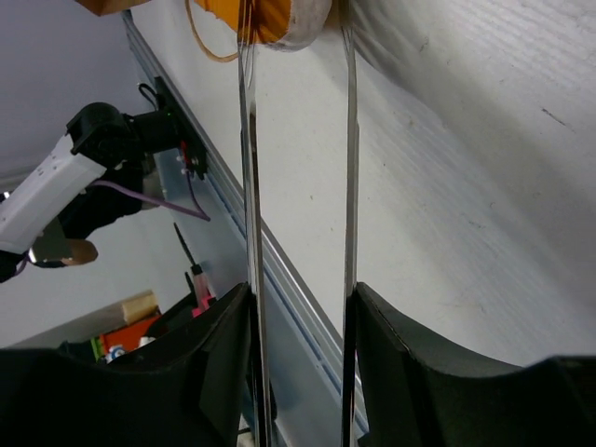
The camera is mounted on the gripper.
- Along the optical axis, what's the offset from the spot at (6,170) to the spot at (169,234)? In mm, please. A rough figure will do. Format: JSON
- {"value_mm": 1899}
- Along the optical axis, what's the offset from the spot at (312,290) to the spot at (24,343)? In mm, please. A rough figure will do. Format: JSON
- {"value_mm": 1811}
- Along the optical axis, what's the offset from the spot at (372,124) to the spot at (308,292)? In mm, please. A rough figure will do. Format: JSON
- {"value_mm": 176}
- Does the spot at (183,33) lie beyond 300mm of the camera? Format: JSON
- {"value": true}
- Could you work out the distance between the spot at (6,170) and the spot at (372,124)? In mm, please. A rough figure will do. Format: JSON
- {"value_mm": 884}
